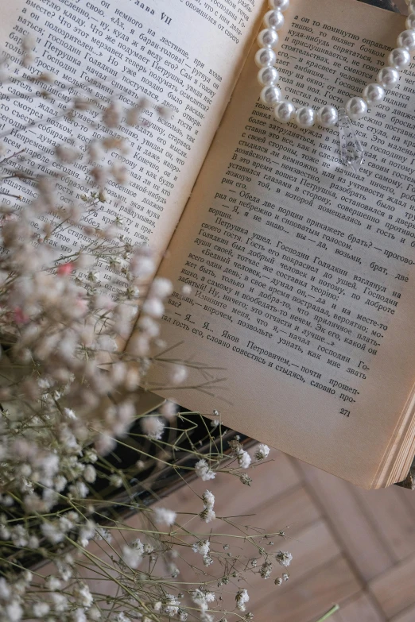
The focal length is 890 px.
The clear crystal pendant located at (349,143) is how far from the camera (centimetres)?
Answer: It's 41.5 centimetres away.
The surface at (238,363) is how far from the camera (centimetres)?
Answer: It's 41.1 centimetres away.
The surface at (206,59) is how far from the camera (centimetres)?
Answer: It's 41.7 centimetres away.
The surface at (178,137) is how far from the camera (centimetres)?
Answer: It's 41.7 centimetres away.
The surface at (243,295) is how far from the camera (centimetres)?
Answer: It's 41.3 centimetres away.
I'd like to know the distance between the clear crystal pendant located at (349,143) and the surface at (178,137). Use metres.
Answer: Around 0.080 metres.
